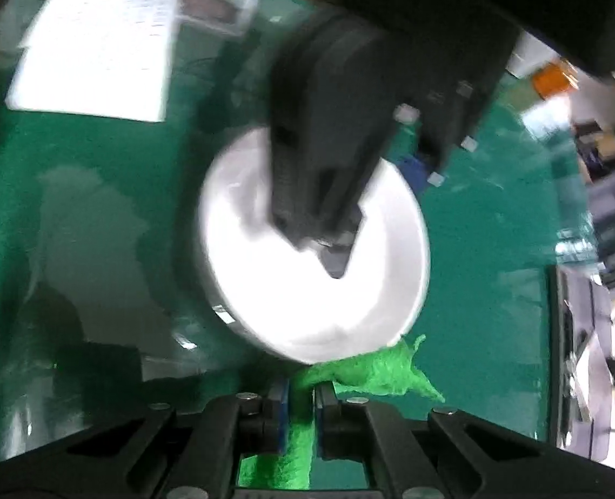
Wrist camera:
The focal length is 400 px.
* **the point at column 334, row 256 camera distance (millimetres):** 172
* **d(the bright green cloth at column 374, row 370, the point at column 159, row 208) (millimetres):** 129
* **range the point at column 189, row 109 to the point at column 496, row 345 (millimetres):** 279
* **the point at column 158, row 64 depth estimate (millimetres):** 211
* **closer: the bright green cloth at column 374, row 370 or the point at column 189, row 109:** bright green cloth at column 374, row 370
* **the point at column 159, row 208 distance from lens (millimetres):** 193
* **the point at column 174, row 305 z-depth (millimetres):** 185
* **front-most of the point at column 496, row 345, the point at column 262, row 334:** point at column 262, row 334
